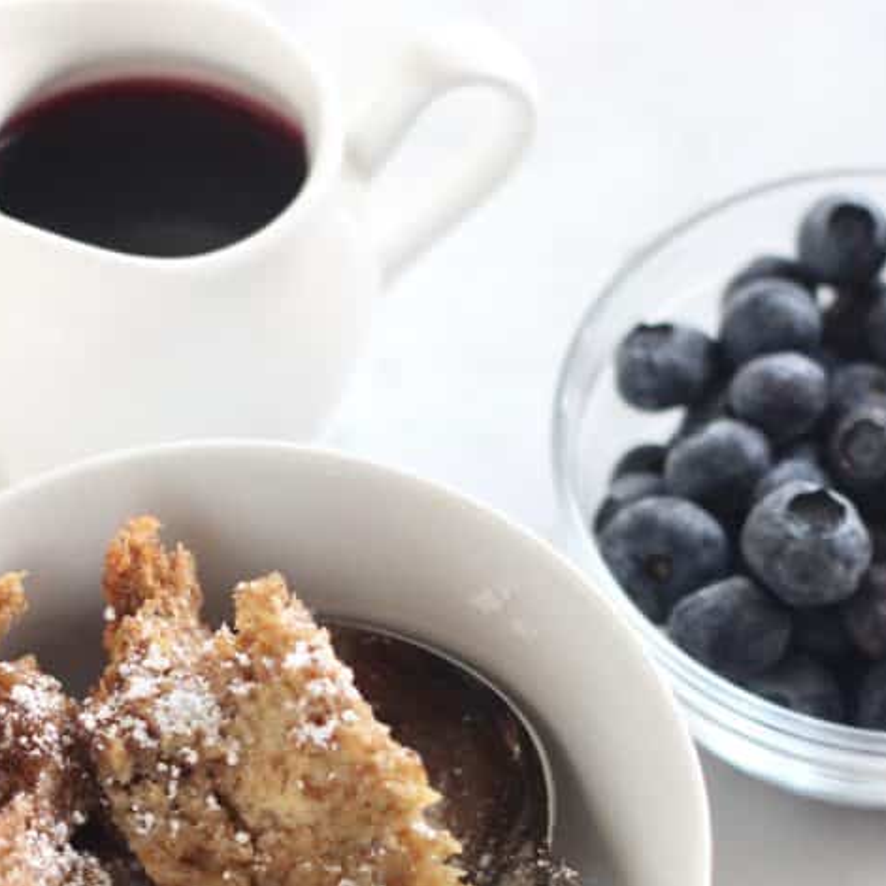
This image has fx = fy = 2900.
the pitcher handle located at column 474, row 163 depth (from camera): 411 mm.
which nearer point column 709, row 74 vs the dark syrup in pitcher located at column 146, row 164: The dark syrup in pitcher located at column 146, row 164.
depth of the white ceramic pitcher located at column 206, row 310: 381 mm.
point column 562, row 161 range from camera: 461 mm.
